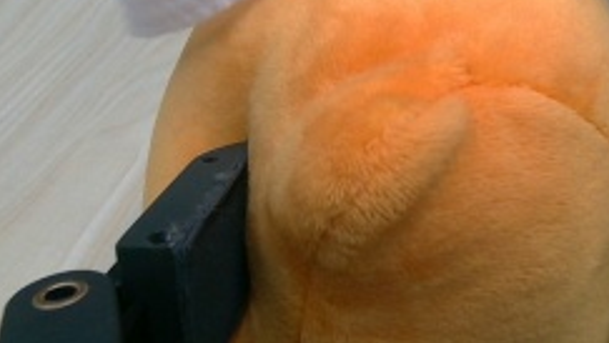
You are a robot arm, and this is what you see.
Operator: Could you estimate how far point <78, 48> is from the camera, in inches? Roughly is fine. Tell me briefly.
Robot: Point <78, 48> has a depth from the camera of 11 inches.
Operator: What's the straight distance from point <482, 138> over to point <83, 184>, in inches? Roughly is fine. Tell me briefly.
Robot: The estimated distance from point <83, 184> to point <482, 138> is 7 inches.
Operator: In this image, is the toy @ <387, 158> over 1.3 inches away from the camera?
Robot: Yes
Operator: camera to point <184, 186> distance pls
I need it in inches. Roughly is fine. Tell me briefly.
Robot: From the viewpoint of this photo, point <184, 186> is 3 inches away.
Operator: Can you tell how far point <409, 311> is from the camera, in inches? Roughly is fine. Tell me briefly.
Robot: From the viewpoint of this photo, point <409, 311> is 3 inches away.
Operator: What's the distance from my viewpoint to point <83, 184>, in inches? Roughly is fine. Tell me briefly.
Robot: The range from the camera to point <83, 184> is 9 inches.
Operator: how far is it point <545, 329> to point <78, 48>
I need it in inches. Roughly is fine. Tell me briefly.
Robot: The vector from point <545, 329> to point <78, 48> has a length of 10 inches.
